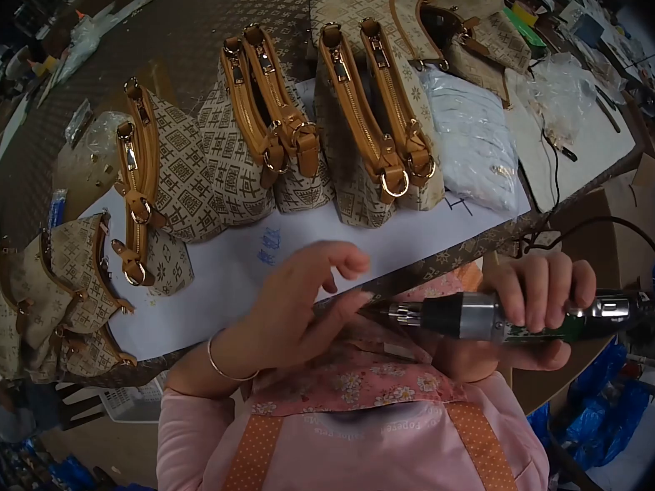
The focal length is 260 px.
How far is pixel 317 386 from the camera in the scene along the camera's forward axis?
23.4cm

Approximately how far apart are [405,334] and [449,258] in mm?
166

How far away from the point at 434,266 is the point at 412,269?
0.034 m

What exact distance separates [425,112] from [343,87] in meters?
0.129

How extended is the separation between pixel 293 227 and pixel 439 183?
207mm

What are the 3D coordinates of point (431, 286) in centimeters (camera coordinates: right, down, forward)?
(20.9, 8.2, 47.9)

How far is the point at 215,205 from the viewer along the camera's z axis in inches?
12.23

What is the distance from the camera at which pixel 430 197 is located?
30.7 centimetres

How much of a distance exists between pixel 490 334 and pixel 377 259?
212mm

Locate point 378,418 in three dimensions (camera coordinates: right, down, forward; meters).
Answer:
(0.049, 0.161, 0.196)

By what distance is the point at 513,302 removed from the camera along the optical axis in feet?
0.406

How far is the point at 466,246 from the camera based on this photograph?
34.1 cm

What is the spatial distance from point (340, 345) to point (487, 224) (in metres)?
0.296

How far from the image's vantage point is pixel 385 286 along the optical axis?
345 mm

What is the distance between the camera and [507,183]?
12.06 inches

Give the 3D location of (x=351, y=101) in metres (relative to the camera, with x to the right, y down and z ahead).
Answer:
(0.026, -0.150, 0.237)

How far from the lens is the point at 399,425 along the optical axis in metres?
0.187

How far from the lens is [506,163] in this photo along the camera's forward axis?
0.309 m
